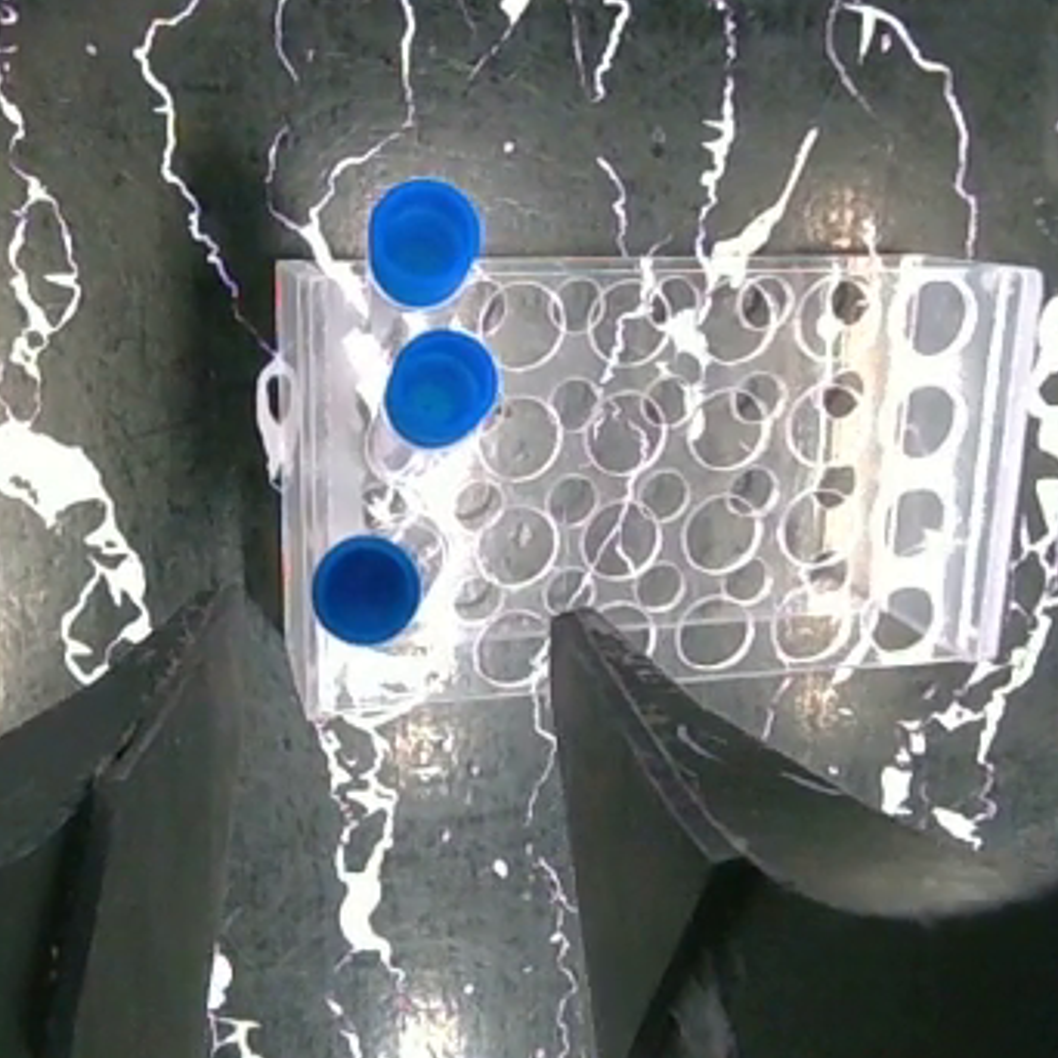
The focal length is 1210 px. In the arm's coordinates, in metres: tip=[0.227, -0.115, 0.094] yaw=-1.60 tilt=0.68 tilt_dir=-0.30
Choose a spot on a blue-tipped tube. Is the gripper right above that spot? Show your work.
Blue-tipped tube: at (366, 576)
Spot straight below the gripper: (406, 622)
Gap right in the picture ≈ -0.005 m
Gap up in the picture ≈ 0.006 m
Picture right, in the arm's axes = (cos(yaw), sin(yaw)) = (cos(-1.60), sin(-1.60)) = (-0.029, -1.000)
Picture up, in the arm's axes = (-sin(yaw), cos(yaw)) = (1.000, -0.029)
Move = gap right × picture right + gap up × picture up = -0.005 × (-0.029, -1.000) + 0.006 × (1.000, -0.029) = (0.006, 0.005) m
New position = tip + move = (0.227, -0.115) + (0.006, 0.005) = (0.233, -0.110) m
Length of the move = √(0.006² + 0.005²) = 0.008 m
Lined up (within 0.02 m)? 0.008 < 0.02, so yes
